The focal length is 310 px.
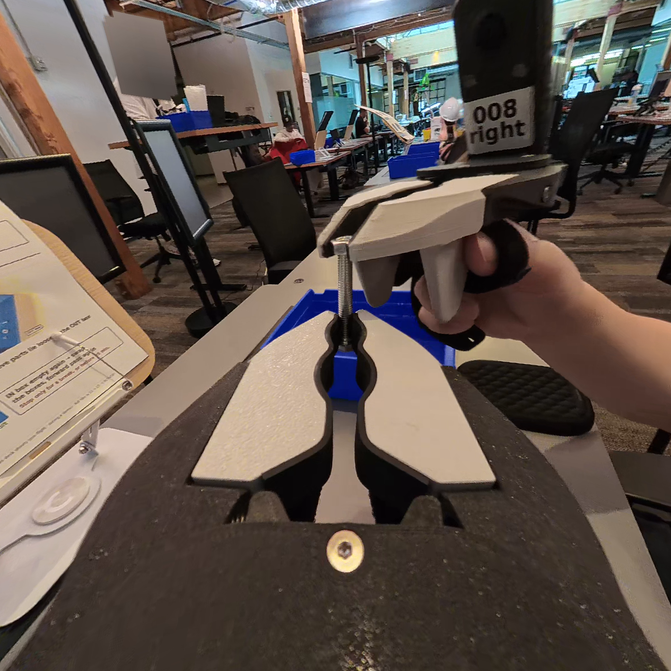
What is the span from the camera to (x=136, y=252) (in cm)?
425.1

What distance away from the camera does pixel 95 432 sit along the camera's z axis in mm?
456

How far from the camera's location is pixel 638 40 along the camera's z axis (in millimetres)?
4692

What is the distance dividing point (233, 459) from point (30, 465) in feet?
1.237

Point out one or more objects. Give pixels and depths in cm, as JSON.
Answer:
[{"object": "blue bin", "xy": [403, 312], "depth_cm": 60.4}, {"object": "small nut", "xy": [345, 347], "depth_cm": 13.0}, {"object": "grey table", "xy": [203, 364], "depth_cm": 65.7}, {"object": "silver bolt", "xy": [346, 284], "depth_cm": 11.9}]

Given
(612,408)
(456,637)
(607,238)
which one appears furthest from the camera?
(607,238)

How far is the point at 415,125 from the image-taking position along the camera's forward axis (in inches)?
188.58

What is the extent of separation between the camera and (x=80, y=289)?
39.9 centimetres

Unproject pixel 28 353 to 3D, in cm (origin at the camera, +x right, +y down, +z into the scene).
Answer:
(-32.5, 1.9, 34.5)

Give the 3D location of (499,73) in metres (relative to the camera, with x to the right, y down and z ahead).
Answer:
(0.088, -0.140, 0.161)

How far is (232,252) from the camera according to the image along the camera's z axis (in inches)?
145.57

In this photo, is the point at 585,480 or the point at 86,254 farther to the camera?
the point at 86,254

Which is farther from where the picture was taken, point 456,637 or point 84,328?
point 84,328

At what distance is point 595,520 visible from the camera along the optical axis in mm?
317

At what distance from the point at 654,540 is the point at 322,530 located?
2.000 feet

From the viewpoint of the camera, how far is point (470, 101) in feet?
0.584

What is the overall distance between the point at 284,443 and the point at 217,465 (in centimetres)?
1.5

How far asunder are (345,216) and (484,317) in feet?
0.435
